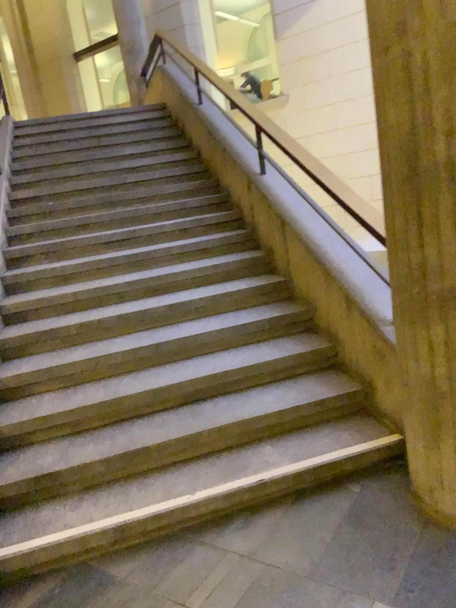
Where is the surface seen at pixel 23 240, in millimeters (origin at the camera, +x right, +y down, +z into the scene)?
(-1690, -478, 4188)

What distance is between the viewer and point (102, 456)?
2432mm

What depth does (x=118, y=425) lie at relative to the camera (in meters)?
2.72

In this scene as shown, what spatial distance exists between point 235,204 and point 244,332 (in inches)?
60.4

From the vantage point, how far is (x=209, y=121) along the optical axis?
480 cm

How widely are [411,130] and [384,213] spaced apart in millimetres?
313

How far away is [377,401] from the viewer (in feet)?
8.52

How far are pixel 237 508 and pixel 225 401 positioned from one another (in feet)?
2.11

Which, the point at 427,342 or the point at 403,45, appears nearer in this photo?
the point at 403,45

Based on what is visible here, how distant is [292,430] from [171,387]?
697 mm

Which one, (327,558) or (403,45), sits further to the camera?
(327,558)

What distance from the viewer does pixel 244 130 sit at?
13.5 feet

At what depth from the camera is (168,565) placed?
80.7 inches

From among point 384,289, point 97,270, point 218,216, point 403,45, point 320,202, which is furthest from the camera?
point 218,216

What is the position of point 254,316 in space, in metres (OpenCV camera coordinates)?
(0.18, 0.12, 3.35)

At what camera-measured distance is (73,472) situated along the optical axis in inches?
94.6

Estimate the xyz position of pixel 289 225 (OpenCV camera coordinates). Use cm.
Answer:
(43, -49, 344)

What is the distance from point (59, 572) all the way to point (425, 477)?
5.14ft

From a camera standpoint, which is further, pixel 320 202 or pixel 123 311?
pixel 123 311

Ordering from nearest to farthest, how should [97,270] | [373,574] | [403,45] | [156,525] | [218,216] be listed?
1. [403,45]
2. [373,574]
3. [156,525]
4. [97,270]
5. [218,216]

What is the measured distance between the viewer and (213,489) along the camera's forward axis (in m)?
2.26

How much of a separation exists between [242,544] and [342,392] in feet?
3.31

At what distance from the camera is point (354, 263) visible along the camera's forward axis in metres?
2.95
